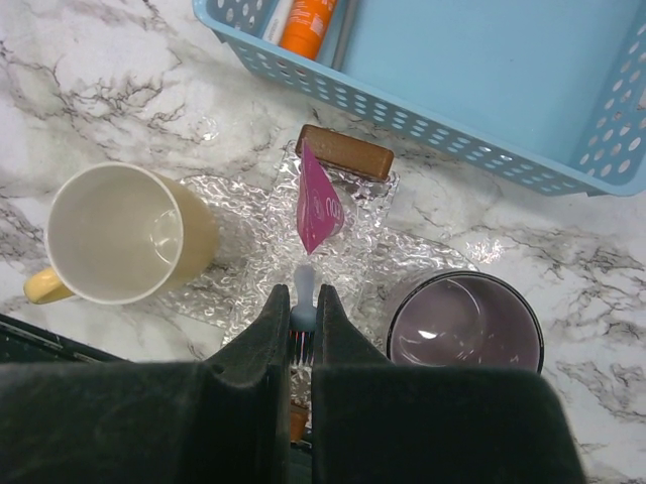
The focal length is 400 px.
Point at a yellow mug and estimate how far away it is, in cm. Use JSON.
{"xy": [131, 234], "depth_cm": 29.2}
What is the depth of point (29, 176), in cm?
33.3
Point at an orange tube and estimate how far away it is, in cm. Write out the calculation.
Location: (310, 15)
Endpoints: (289, 17), (326, 31)
Size in the image = √((326 - 289)² + (31 - 17)²) = 40 px
Physical size ≈ 2.9 cm
Depth = focal length × physical size / size in the image = 400 × 2.9 / 40 = 29.0 cm
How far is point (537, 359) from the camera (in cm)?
22.3
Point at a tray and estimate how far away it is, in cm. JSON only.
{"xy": [521, 88], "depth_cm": 30.8}
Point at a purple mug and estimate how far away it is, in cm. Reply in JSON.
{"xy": [449, 318], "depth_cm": 30.8}
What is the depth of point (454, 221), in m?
0.314
